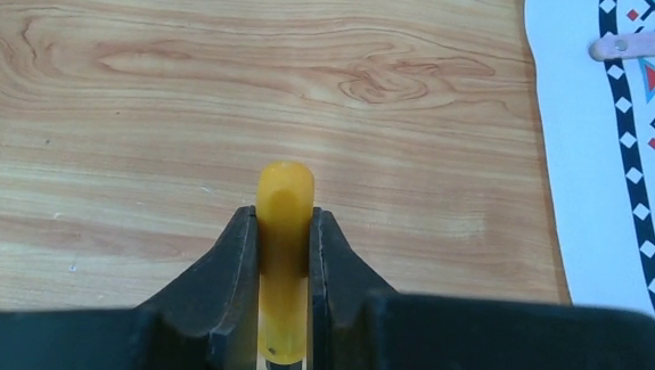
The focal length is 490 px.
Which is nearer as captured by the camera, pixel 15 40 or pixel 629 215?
pixel 15 40

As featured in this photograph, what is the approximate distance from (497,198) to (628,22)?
0.12m

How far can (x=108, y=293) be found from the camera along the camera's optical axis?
0.744ft

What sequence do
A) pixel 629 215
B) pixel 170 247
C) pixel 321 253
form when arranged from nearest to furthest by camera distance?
pixel 321 253 → pixel 170 247 → pixel 629 215

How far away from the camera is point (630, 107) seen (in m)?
0.27

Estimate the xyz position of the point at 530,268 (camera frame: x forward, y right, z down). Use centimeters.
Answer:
(25.3, 9.9, 4.1)

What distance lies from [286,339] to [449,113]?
0.518 ft

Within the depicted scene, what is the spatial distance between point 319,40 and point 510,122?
0.355 ft

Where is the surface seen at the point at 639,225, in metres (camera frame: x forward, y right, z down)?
(0.258, 0.154, 0.020)

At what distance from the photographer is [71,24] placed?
24.1 centimetres

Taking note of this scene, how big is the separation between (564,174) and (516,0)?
0.320 feet

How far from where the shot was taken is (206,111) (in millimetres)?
244

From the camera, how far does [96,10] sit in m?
0.24

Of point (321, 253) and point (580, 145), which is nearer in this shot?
point (321, 253)

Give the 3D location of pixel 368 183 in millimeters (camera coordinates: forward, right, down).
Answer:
(249, 20, -1)

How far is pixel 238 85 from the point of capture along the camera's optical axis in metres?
0.25

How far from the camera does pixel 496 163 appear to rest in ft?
0.85

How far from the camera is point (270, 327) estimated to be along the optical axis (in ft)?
0.47

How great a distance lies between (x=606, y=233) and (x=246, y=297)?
22.5cm

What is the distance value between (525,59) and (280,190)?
19.6 centimetres

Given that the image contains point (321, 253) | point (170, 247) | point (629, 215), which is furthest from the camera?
point (629, 215)

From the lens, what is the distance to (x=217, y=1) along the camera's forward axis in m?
0.25

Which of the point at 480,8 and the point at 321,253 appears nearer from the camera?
the point at 321,253
